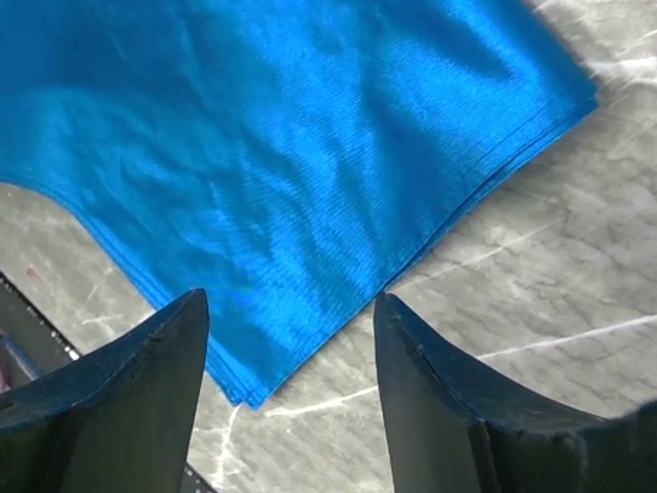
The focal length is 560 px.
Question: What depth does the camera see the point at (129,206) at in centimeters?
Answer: 29.6 centimetres

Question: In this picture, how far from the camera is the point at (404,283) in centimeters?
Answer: 23.2 centimetres

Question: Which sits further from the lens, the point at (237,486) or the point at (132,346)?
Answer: The point at (237,486)

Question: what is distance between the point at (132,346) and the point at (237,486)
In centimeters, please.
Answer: 29.5 centimetres

